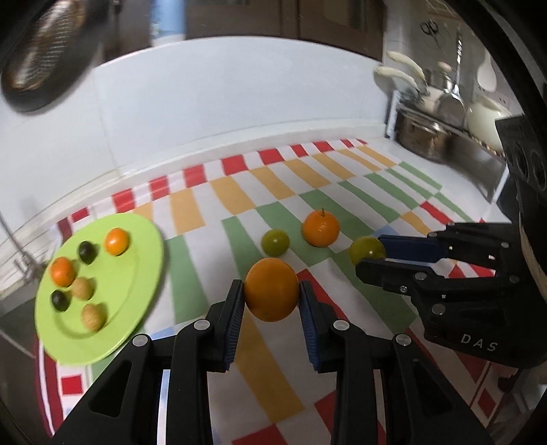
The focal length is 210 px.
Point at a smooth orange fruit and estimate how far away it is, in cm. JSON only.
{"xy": [271, 289], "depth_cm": 11.0}
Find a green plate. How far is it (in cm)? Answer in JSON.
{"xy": [143, 239], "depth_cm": 21.9}
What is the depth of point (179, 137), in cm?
31.2
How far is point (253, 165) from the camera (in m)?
0.376
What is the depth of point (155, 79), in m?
0.225
